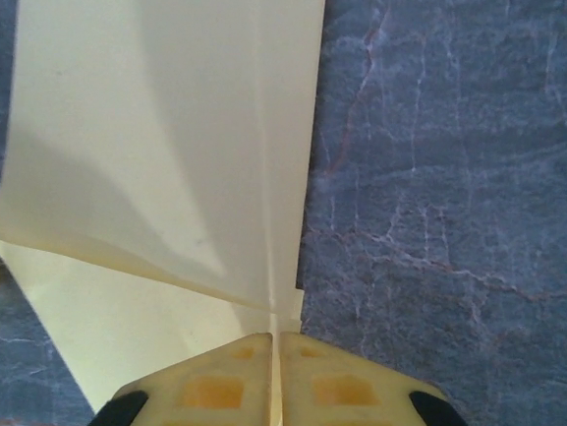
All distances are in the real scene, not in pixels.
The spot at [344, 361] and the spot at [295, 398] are 16 mm apart.
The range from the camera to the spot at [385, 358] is 95 mm.
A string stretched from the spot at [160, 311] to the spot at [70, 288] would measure 33 mm.
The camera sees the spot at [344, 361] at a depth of 75 mm.
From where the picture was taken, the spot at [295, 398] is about 63 mm away.
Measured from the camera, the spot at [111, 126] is 113 mm away.
